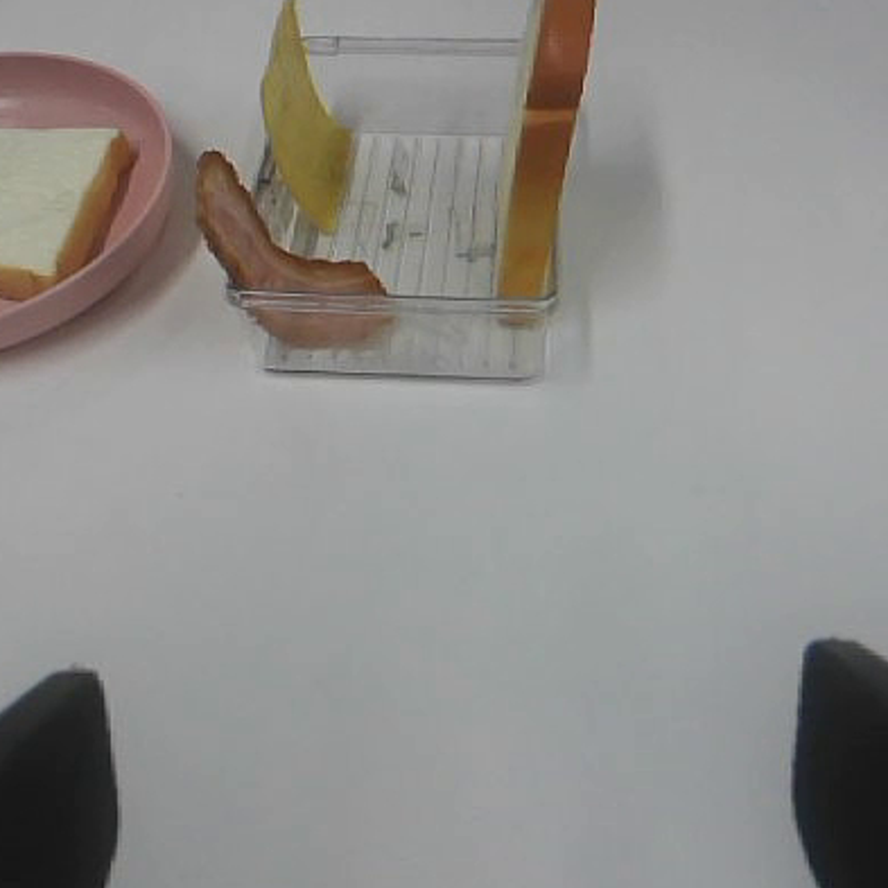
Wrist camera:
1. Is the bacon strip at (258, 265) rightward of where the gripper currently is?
Nope.
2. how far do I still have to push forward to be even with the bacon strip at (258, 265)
34.4cm.
